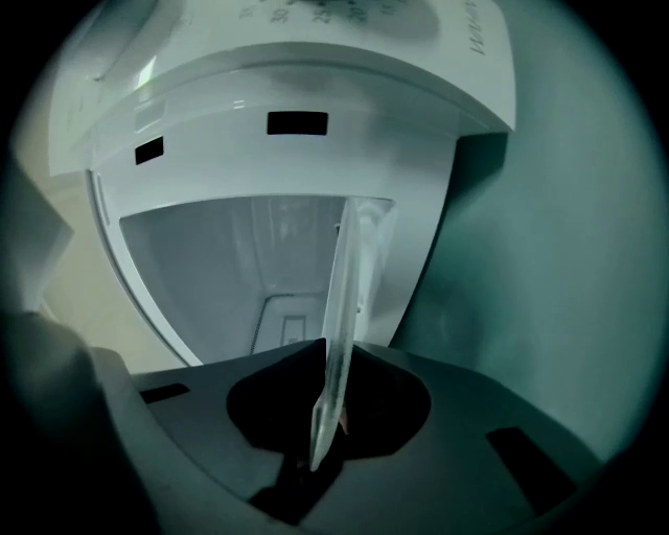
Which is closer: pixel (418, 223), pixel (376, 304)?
Out of pixel (418, 223) and pixel (376, 304), closest to the camera is pixel (418, 223).
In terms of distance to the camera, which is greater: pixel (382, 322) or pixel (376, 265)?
Comparing pixel (382, 322) with pixel (376, 265), the object at greater depth is pixel (382, 322).
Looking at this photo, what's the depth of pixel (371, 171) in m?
Pixel (371, 171) appears at a camera distance of 0.065 metres.
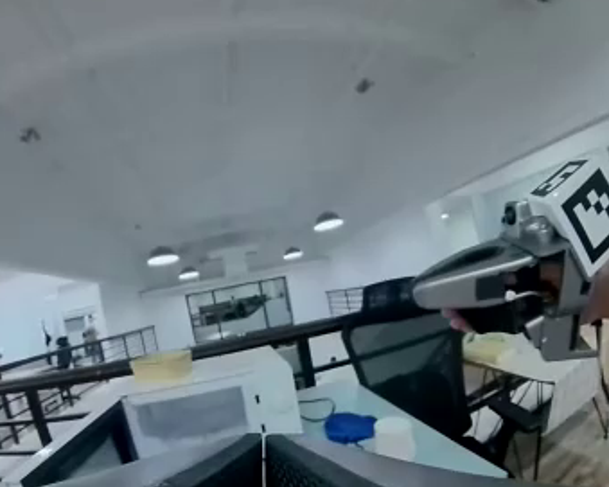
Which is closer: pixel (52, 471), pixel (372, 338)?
Out of pixel (52, 471) and pixel (372, 338), closest to the camera is pixel (52, 471).
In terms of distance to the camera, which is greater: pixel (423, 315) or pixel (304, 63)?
Comparing pixel (423, 315) with pixel (304, 63), the object at greater depth is pixel (304, 63).
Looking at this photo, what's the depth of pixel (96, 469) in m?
Pixel (96, 469) appears at a camera distance of 0.290 metres.
